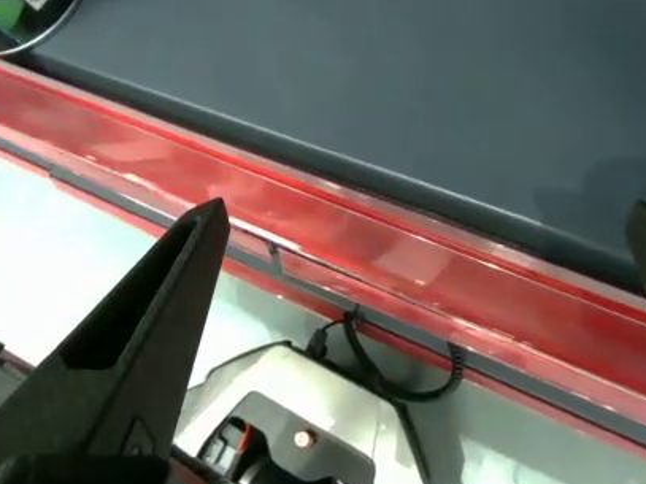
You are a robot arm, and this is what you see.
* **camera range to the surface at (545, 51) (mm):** 168
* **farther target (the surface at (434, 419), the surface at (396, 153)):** surface at (434, 419)
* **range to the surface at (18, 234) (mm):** 1452
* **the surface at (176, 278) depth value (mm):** 99
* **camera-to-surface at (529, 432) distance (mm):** 934
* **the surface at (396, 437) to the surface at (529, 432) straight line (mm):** 285
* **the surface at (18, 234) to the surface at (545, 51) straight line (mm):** 1542
